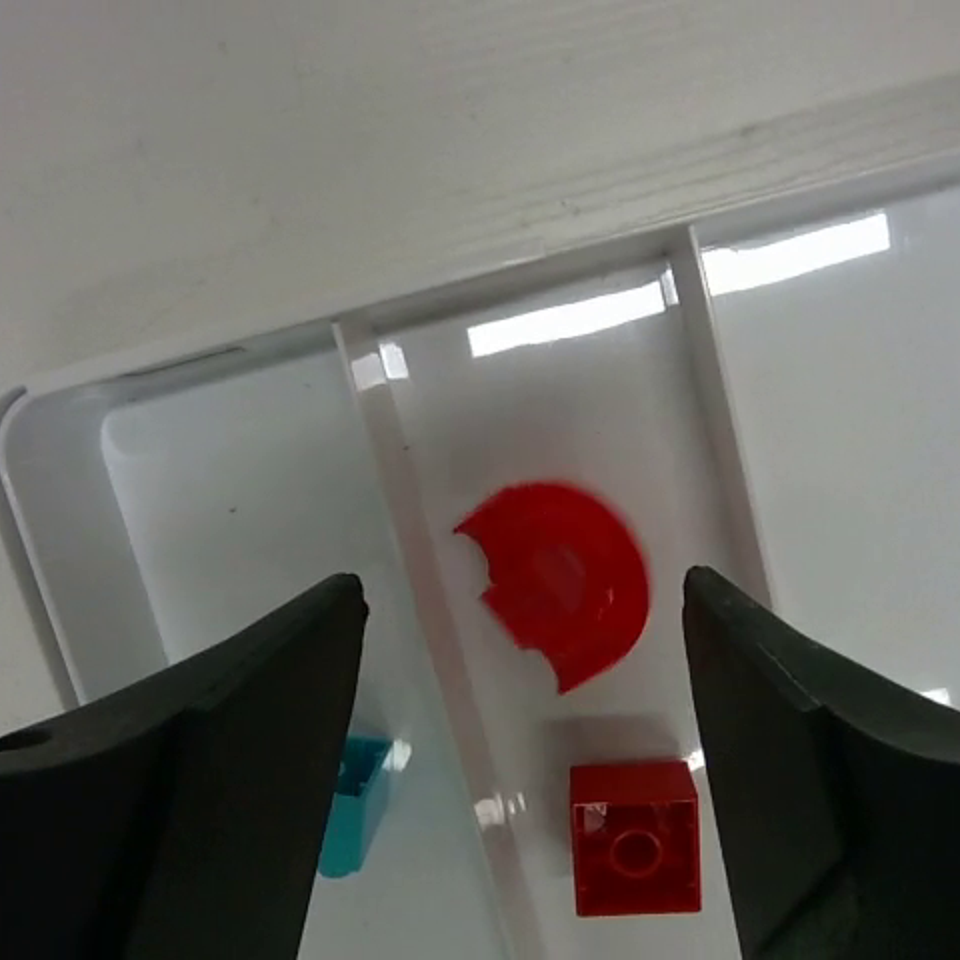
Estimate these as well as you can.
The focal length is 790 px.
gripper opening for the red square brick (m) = 0.03
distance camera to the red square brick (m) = 0.20
